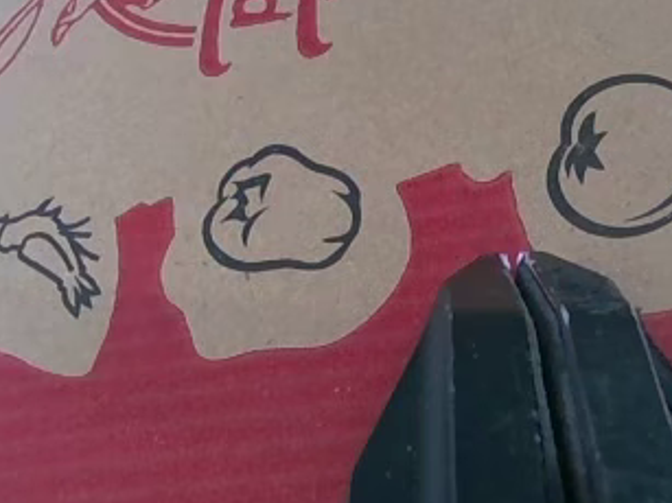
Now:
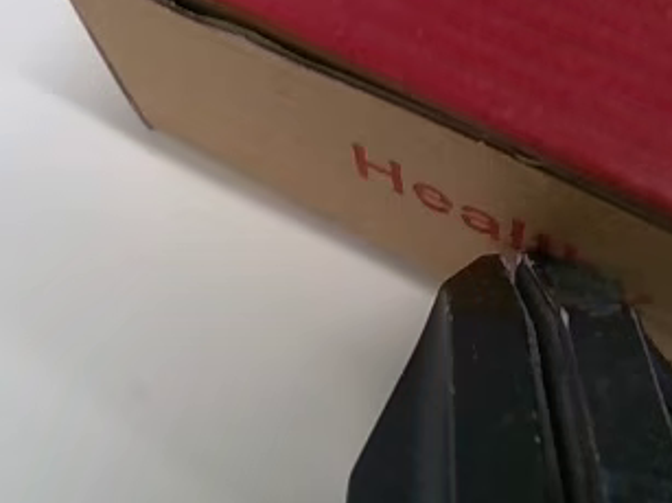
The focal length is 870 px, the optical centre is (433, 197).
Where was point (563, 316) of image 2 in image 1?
on the gripper
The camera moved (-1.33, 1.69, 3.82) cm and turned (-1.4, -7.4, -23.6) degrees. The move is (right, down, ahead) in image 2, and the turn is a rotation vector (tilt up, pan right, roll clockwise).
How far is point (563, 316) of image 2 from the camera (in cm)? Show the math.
In image 1: it moves with the camera, so can't triangulate
Depth by eye: about 8.0 cm
